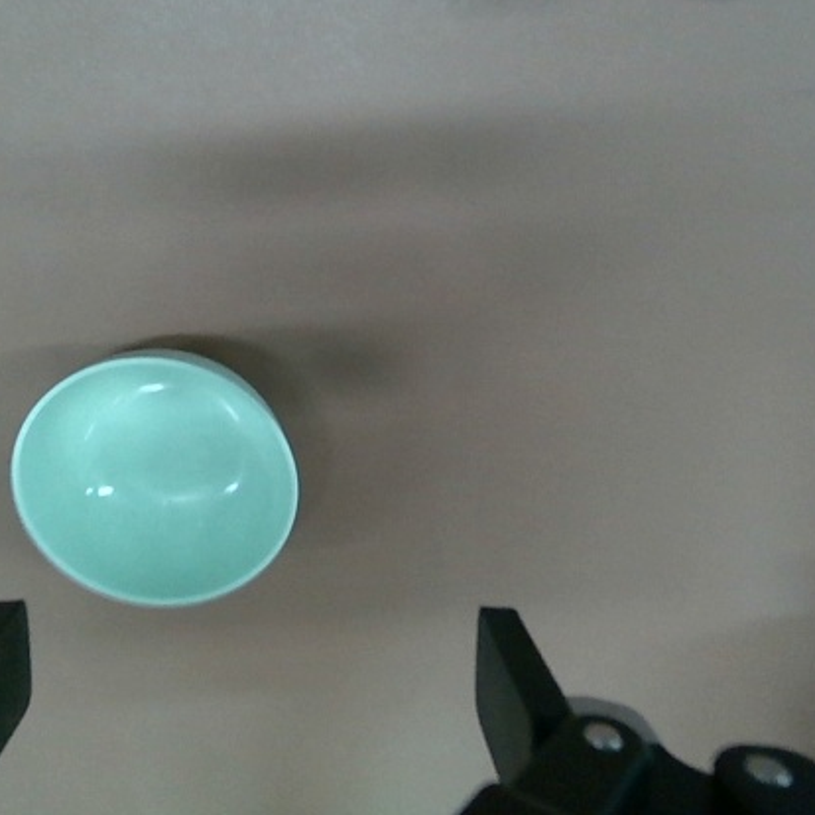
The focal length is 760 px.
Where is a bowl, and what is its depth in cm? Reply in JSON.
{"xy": [154, 469], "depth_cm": 40.5}
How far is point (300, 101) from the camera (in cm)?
34.7
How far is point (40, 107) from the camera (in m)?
0.346
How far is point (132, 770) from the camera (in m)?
0.493
